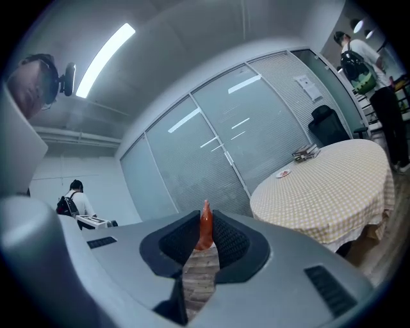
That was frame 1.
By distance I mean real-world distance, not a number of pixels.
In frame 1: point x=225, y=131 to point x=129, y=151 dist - 2.04 meters
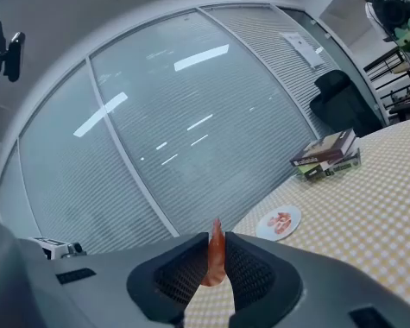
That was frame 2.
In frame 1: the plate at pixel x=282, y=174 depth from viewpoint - 0.78 meters
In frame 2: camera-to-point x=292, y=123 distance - 0.74 meters
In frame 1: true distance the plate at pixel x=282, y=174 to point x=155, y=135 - 1.90 meters
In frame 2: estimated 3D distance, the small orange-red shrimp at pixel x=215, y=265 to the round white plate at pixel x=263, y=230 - 0.34 meters
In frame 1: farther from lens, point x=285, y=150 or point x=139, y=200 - Point x=139, y=200
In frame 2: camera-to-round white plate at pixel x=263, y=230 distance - 0.36 meters
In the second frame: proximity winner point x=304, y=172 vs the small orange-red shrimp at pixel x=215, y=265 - The small orange-red shrimp at pixel x=215, y=265
